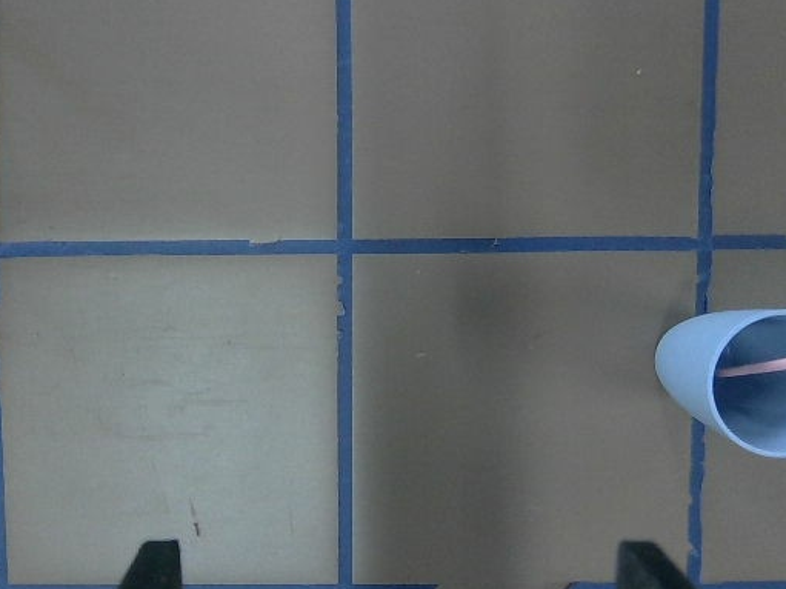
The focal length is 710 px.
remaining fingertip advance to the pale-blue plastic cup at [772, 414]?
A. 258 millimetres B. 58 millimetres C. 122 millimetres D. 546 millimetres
A
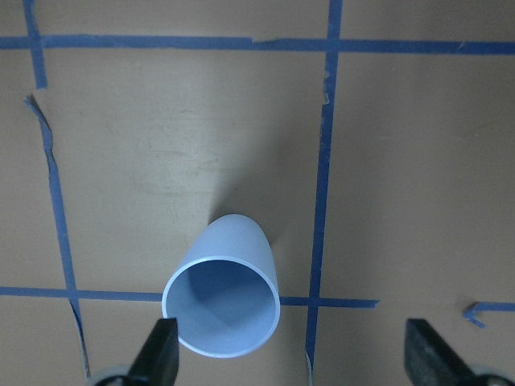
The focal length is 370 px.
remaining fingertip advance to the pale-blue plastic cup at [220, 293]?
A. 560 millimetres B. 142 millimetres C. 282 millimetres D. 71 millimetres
B
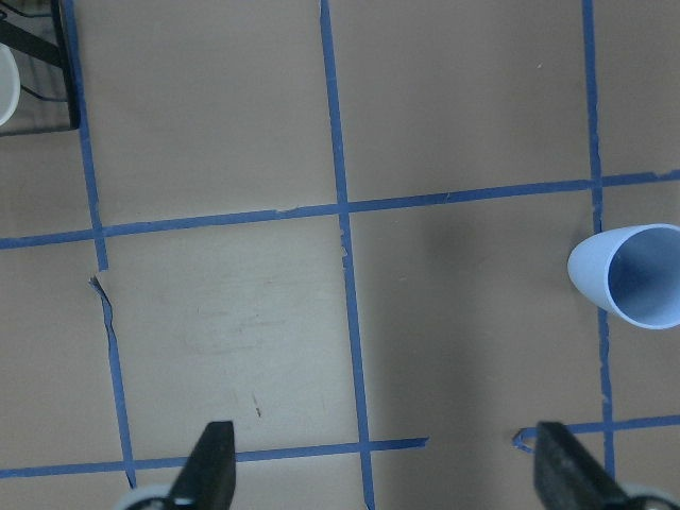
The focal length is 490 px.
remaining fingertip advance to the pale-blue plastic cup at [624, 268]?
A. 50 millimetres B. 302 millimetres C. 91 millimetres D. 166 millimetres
B
